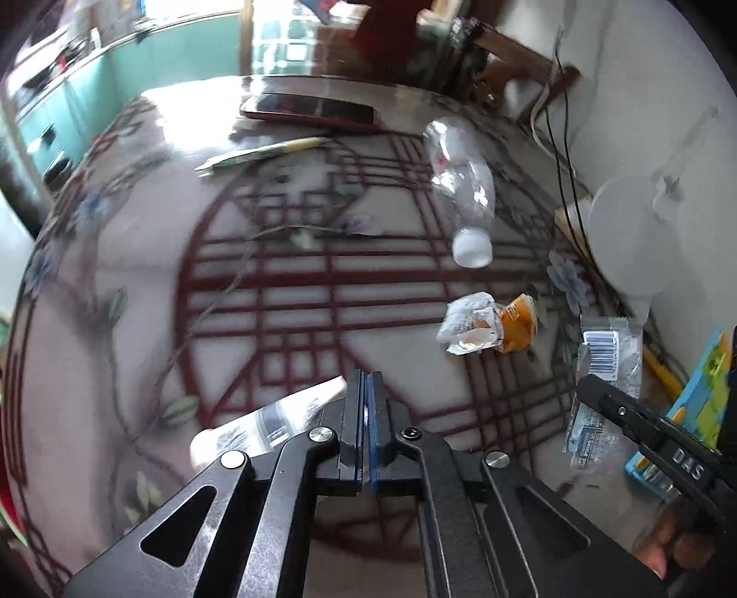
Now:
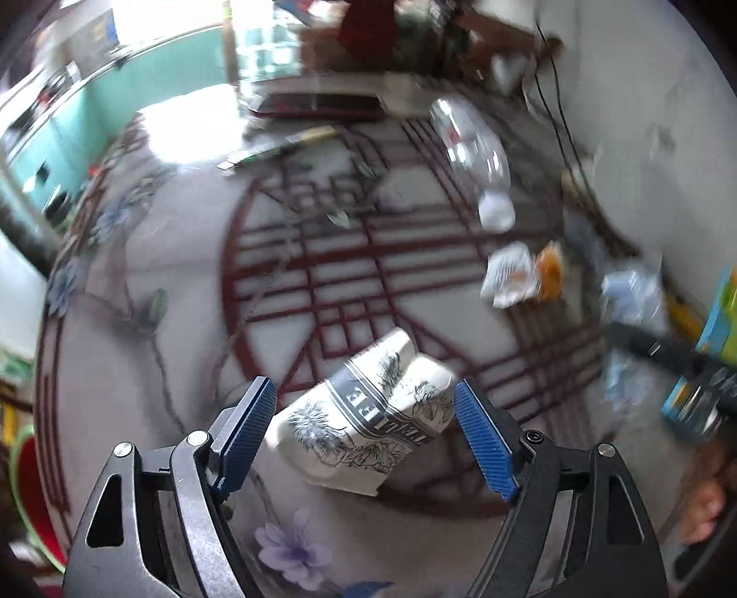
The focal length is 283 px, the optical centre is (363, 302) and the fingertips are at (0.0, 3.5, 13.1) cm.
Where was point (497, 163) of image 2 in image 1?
[483, 193]
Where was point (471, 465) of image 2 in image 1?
[397, 511]
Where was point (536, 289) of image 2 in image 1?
[498, 339]
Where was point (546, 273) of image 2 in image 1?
[514, 322]
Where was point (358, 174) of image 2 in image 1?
[333, 191]
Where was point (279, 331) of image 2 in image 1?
[222, 350]
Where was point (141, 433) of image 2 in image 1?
[90, 431]
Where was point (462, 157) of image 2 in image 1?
[447, 183]
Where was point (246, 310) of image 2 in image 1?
[195, 324]
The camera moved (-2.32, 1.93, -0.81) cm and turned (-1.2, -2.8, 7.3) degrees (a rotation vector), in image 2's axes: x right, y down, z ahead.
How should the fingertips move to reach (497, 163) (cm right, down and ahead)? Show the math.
In image 1: (483, 193)
Lens distortion: too large to triangulate
Depth by eye ≈ 21.9 cm
Right of the camera ≈ 12.4 cm
Down from the camera ≈ -13.0 cm
From the fingertips = (right, down, depth) - fingertips = (12.4, -13.0, 21.9) - (0.0, 3.5, 13.1) = (12.4, -16.5, 8.8) cm
Between the fingers? no
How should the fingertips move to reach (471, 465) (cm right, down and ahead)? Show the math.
In image 1: (397, 511)
Lens distortion: too large to triangulate
Depth by eye ≈ 14.6 cm
Right of the camera ≈ 6.7 cm
Down from the camera ≈ 10.2 cm
From the fingertips = (right, down, depth) - fingertips = (6.7, 10.2, 14.6) - (0.0, 3.5, 13.1) = (6.7, 6.7, 1.5) cm
Between the fingers? no
